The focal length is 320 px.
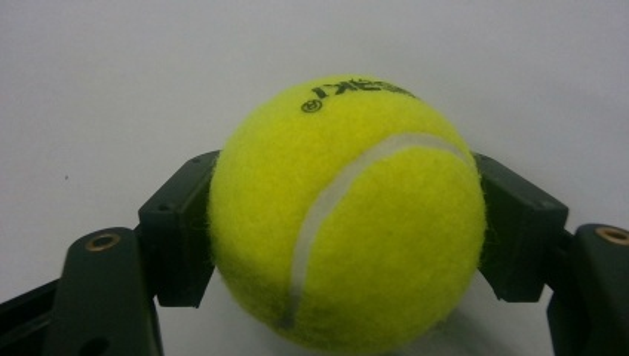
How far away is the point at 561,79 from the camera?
0.133m

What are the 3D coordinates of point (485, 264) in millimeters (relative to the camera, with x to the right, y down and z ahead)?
(45, 23, 85)

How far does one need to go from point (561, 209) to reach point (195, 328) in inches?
4.48

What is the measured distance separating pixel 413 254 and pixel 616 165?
4.28 inches

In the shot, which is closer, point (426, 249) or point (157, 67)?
point (426, 249)

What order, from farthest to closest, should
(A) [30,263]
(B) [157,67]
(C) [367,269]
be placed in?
(B) [157,67], (A) [30,263], (C) [367,269]

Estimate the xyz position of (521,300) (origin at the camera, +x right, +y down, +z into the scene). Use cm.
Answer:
(5.0, 2.9, 7.7)

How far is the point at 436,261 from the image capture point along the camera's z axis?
6.3cm

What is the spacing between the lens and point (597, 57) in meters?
0.135

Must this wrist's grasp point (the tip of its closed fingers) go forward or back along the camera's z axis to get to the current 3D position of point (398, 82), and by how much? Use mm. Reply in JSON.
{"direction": "forward", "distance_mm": 31}

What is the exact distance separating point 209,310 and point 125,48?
0.148 metres

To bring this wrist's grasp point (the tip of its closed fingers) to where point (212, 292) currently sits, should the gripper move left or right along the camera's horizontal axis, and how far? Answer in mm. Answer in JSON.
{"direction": "left", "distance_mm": 45}

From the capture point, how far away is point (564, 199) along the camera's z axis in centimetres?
11.4

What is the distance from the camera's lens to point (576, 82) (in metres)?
0.132

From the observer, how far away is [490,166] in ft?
0.289

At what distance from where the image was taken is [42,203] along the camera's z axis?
0.141 metres

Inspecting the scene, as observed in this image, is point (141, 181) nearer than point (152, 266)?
No

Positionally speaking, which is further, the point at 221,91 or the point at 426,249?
the point at 221,91

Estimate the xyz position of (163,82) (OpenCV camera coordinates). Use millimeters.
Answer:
(-75, -48, 160)

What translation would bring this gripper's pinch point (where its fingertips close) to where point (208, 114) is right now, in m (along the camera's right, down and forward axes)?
(-0.058, -0.036, 0.036)

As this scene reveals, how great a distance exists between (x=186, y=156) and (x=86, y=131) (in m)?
0.057

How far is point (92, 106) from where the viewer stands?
0.525ft

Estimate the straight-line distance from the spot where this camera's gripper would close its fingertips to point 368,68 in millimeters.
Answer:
69

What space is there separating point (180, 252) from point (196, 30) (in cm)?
14.4

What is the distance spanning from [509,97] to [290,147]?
4.54 inches

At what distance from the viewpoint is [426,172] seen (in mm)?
61

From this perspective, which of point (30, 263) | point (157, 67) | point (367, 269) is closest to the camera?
point (367, 269)
